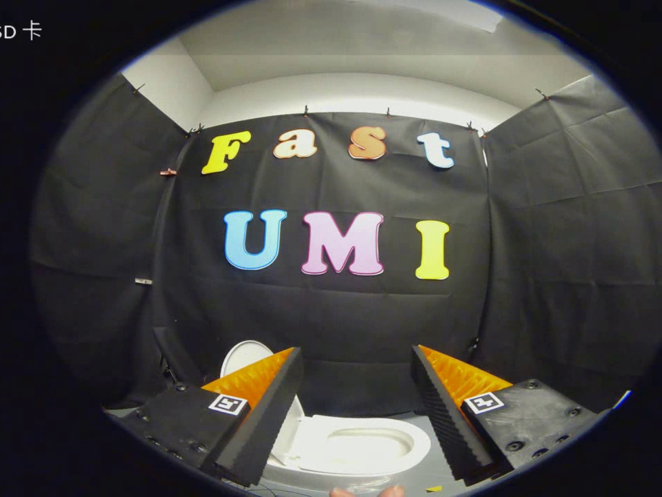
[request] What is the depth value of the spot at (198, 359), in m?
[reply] About 0.969m from the camera.
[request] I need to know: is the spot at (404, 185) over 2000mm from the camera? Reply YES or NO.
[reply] NO.
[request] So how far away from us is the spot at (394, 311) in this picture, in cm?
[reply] Roughly 92.9cm from the viewpoint.
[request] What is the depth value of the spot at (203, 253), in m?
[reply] I'd estimate 1.029m.
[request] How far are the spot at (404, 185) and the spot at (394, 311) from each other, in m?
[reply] Around 0.702m.
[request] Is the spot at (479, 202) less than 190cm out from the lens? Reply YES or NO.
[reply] YES.
